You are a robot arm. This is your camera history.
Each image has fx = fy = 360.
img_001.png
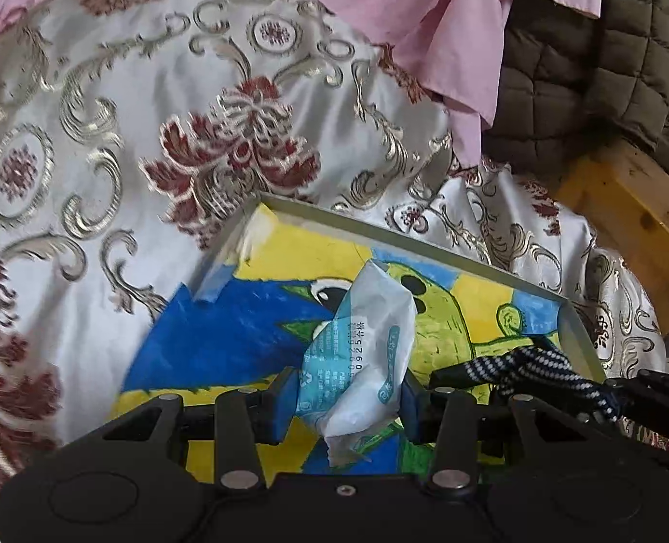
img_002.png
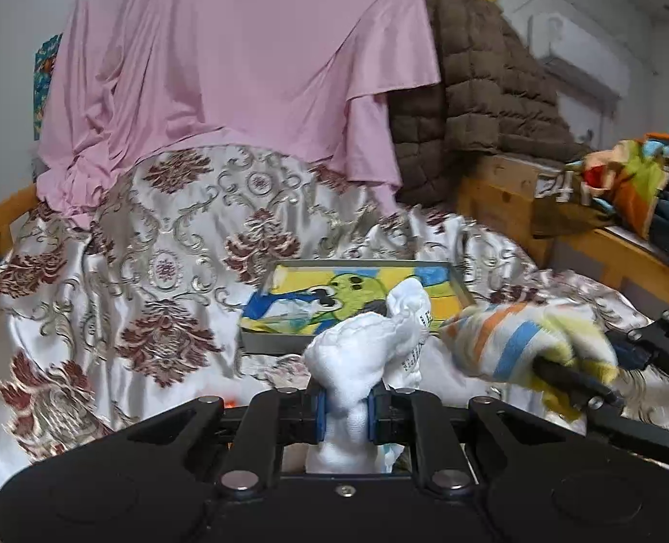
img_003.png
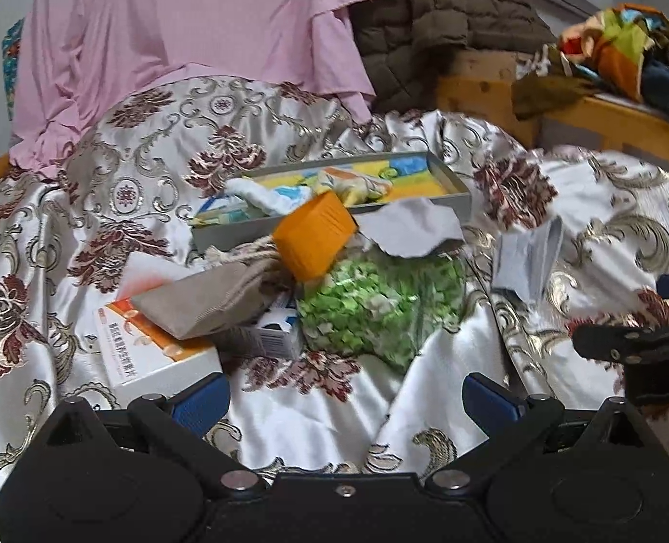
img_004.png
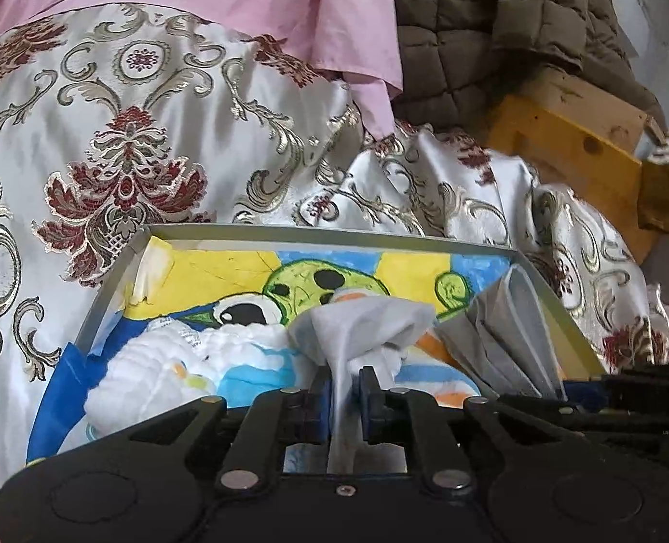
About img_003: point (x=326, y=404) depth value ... 23.5 centimetres
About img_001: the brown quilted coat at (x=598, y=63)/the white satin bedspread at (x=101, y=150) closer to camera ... The white satin bedspread
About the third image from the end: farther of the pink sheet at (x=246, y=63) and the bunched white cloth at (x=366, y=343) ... The pink sheet
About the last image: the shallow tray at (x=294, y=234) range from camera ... 30.6 centimetres
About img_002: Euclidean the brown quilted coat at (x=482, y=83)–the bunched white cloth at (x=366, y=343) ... 83.9 centimetres
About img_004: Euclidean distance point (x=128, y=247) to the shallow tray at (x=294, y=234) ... 13.9 centimetres
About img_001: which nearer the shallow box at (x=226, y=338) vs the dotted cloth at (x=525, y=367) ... The dotted cloth
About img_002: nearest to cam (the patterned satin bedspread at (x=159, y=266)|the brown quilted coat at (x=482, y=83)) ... The patterned satin bedspread
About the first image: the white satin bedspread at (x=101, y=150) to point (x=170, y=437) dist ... 26.2 centimetres
